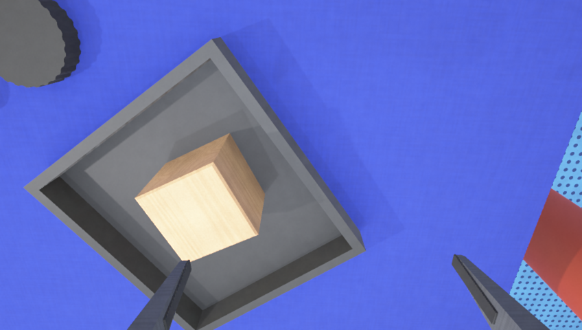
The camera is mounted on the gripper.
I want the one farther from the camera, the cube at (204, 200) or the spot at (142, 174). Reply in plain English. It's the spot at (142, 174).
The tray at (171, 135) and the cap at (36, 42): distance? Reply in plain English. approx 8.5 cm
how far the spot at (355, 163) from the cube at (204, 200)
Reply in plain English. 10.4 cm
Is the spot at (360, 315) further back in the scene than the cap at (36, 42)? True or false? True
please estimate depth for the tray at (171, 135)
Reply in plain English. 21.3 cm.
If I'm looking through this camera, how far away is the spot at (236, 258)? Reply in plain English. 25.2 cm or so.
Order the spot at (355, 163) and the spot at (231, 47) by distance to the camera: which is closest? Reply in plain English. The spot at (231, 47).
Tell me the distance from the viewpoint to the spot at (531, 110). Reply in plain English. Around 20.7 cm.
